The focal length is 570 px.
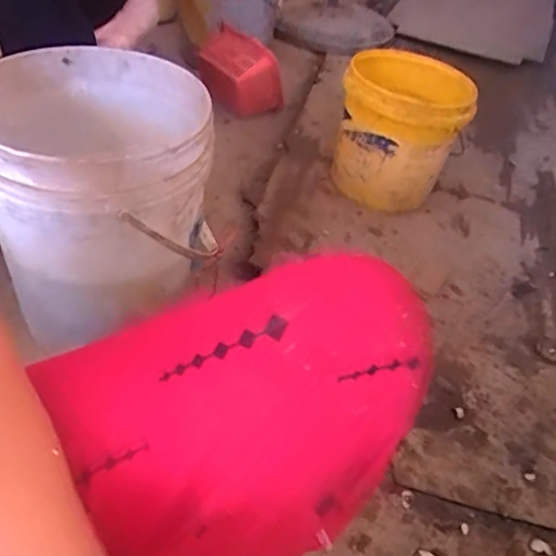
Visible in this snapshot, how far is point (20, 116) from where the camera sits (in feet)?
2.69

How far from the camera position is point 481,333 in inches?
39.90

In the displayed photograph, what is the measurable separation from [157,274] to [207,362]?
0.48 metres

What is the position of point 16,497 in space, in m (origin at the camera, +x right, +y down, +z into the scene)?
(-0.115, 0.097, 0.252)

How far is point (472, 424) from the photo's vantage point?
0.85 metres

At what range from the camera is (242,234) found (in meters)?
1.19

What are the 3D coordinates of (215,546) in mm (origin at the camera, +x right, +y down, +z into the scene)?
(-33, 144, 307)

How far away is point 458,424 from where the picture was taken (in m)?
0.85

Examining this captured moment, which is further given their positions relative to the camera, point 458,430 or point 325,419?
point 458,430

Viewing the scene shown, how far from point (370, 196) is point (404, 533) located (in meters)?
0.81

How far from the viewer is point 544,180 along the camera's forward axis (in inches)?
56.02

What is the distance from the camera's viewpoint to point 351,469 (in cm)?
32.7

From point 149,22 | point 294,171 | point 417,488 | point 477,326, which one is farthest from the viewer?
point 294,171

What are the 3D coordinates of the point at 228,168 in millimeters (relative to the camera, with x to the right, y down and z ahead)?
(-121, -268, 1403)

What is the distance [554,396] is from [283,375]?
763 millimetres

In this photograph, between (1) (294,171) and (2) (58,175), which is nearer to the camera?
(2) (58,175)

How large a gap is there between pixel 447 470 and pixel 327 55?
1777 millimetres

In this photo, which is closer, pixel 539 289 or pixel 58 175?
pixel 58 175

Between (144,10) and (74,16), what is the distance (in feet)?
1.32

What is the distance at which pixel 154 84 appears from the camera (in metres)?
0.83

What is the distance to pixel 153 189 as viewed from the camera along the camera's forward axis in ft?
2.20

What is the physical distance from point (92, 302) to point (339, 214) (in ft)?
2.15

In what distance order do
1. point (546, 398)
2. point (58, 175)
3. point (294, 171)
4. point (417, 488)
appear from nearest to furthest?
point (58, 175) → point (417, 488) → point (546, 398) → point (294, 171)
